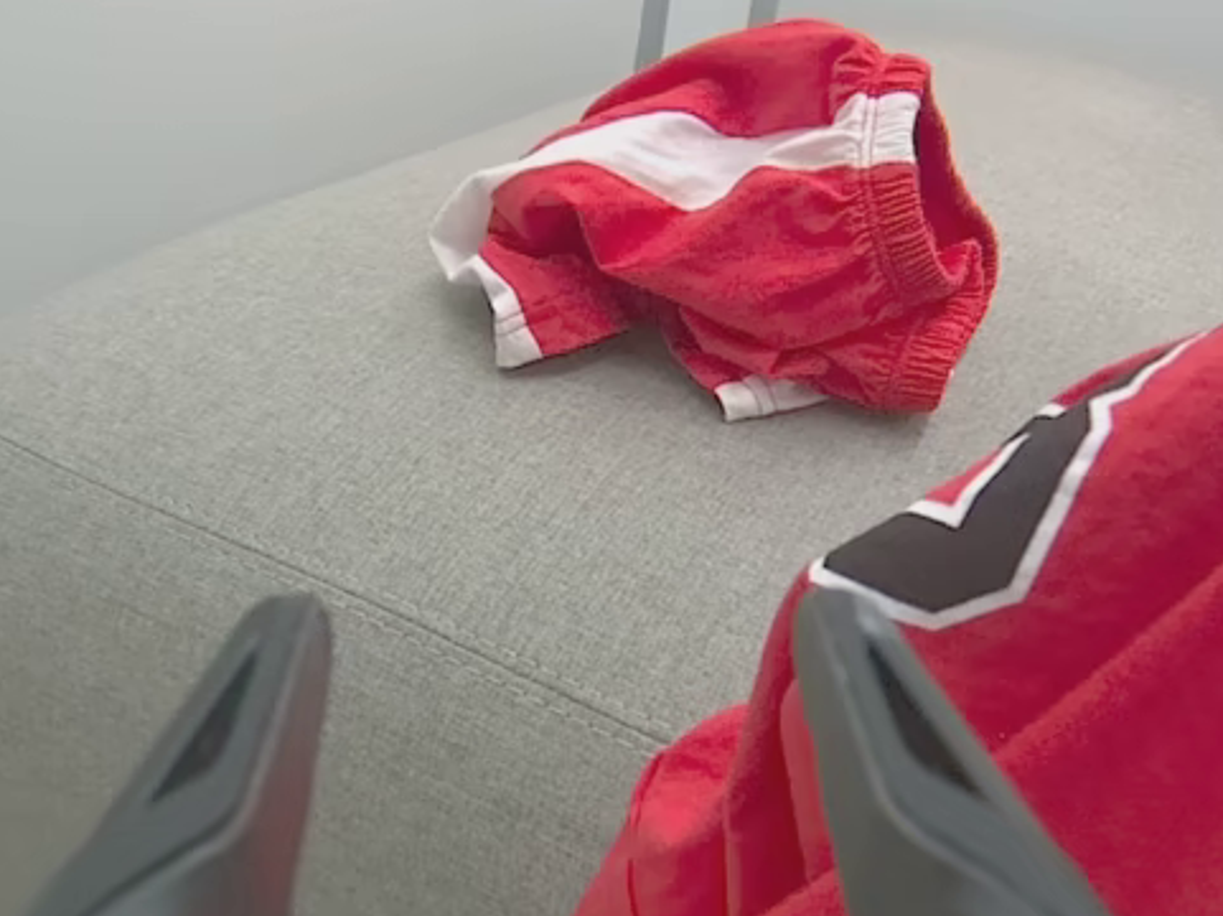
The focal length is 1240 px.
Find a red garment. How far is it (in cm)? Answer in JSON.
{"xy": [741, 212], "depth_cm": 37.5}
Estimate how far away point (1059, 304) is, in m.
0.508
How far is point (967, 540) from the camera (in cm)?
18.5
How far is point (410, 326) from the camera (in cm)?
44.4
